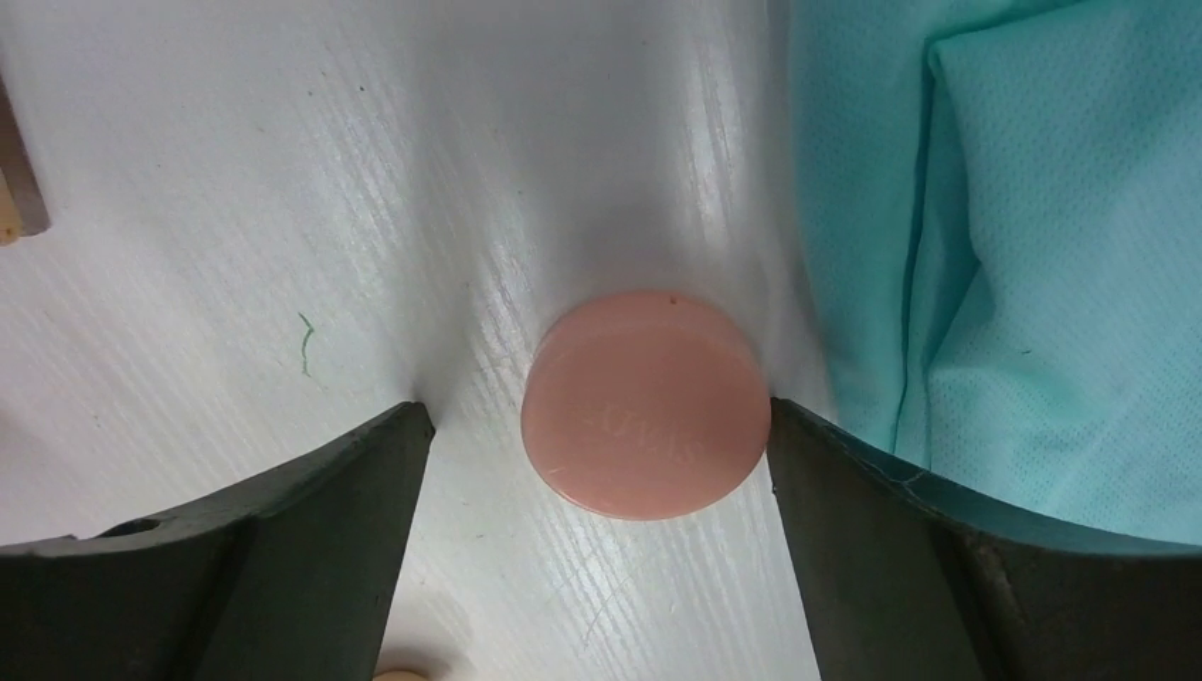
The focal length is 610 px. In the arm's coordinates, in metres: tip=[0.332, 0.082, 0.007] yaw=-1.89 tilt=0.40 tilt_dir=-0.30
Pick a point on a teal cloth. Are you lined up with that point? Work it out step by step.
Teal cloth: at (1000, 114)
Spot straight below the gripper: (591, 411)
Error right in the picture ≈ 0.065 m
Error up in the picture ≈ 0.072 m
Picture right, in the arm's axes = (cos(yaw), sin(yaw)) = (cos(-1.89), sin(-1.89)) = (-0.314, -0.949)
Picture up, in the arm's axes = (-sin(yaw), cos(yaw)) = (0.949, -0.314)
Move = error right × picture right + error up × picture up = 0.065 × (-0.314, -0.949) + 0.072 × (0.949, -0.314) = (0.048, -0.084) m
Target = tip + move = (0.332, 0.082) + (0.048, -0.084) = (0.380, -0.002) m
Length of the move = √(0.048² + (-0.084)²) = 0.097 m
Lined up (within 0.02 m)? 0.097 ≥ 0.02, so no
